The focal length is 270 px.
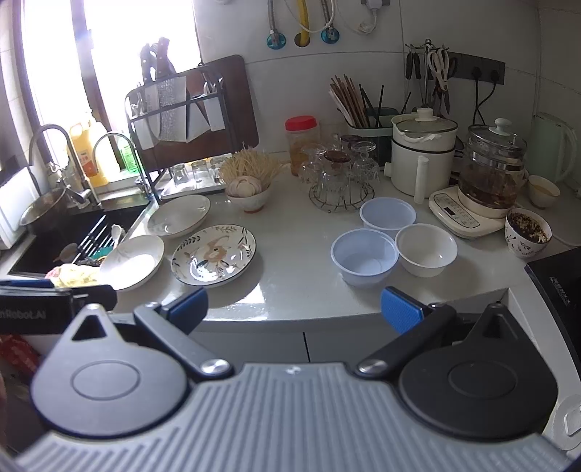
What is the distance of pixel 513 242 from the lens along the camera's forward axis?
16.04 inches

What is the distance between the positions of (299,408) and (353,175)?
1.934ft

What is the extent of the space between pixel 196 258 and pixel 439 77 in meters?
0.779

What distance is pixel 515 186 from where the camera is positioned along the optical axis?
0.424 metres

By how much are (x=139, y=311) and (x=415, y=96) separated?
858mm

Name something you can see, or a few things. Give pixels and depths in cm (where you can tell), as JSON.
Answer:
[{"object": "glass rack", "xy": [341, 178]}, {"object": "cooker panel", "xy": [454, 214], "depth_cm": 51.2}, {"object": "kettle", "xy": [490, 171], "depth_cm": 43.7}, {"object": "small cup", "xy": [544, 191]}, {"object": "cloth", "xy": [74, 274], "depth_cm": 52.9}]

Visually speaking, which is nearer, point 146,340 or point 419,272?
point 146,340

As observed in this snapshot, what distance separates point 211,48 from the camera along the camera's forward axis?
66.0 cm

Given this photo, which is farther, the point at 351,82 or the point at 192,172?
the point at 192,172

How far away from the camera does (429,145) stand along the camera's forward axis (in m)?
0.541

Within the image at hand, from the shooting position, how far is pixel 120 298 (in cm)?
47.5

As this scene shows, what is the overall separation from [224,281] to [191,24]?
0.782 m

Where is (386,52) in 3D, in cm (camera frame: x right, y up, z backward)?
(28.2, 51.6, -65.7)

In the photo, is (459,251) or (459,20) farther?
(459,20)

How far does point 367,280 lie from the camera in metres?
0.416

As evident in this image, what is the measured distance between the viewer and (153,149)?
756 millimetres

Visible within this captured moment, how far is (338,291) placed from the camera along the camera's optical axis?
445 mm

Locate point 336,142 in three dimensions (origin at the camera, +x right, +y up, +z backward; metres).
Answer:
(0.108, 0.203, -0.653)
